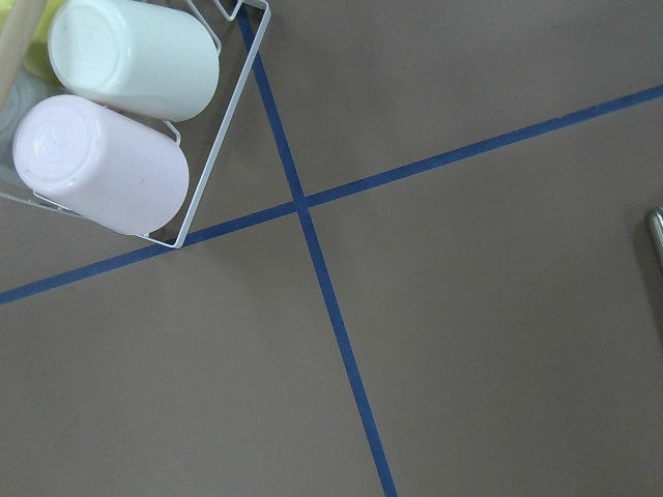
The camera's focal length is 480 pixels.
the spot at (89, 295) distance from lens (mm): 419
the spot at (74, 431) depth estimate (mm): 411
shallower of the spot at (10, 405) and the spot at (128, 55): spot at (128, 55)
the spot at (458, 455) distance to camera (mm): 398
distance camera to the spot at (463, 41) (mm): 422
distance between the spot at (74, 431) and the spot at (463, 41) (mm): 477
